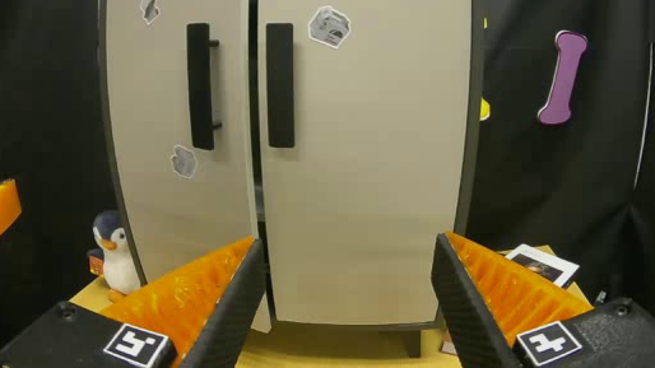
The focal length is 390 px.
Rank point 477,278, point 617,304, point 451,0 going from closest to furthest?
point 617,304, point 477,278, point 451,0

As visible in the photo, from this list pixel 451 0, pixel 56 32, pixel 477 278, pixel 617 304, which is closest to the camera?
pixel 617 304

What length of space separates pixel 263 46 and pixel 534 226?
1.033 meters

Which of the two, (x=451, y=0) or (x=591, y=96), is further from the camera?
(x=591, y=96)

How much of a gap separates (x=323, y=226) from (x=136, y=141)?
28.6 cm

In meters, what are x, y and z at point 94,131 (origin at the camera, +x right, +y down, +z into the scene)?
(-0.690, -0.138, 0.977)

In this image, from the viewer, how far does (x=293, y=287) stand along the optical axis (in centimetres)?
55.7

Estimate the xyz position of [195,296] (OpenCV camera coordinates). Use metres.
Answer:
(-0.042, 0.043, 0.115)

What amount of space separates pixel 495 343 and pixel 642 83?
119.2cm

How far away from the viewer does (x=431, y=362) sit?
59.1cm

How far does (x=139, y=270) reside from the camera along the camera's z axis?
0.607 meters

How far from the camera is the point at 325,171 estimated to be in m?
0.465

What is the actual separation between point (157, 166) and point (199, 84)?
6.36 inches

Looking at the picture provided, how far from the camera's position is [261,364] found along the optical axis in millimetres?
603

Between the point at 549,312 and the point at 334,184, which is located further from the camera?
the point at 334,184

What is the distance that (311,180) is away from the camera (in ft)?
1.549

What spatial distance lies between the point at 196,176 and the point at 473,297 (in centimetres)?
44.2

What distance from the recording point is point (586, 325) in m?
0.075

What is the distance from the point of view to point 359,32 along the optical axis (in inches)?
15.33

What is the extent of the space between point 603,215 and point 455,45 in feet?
3.345

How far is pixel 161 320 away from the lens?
0.098 m

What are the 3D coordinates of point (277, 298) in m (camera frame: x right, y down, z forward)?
(-0.078, 0.207, 0.573)

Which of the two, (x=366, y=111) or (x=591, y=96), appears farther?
(x=591, y=96)
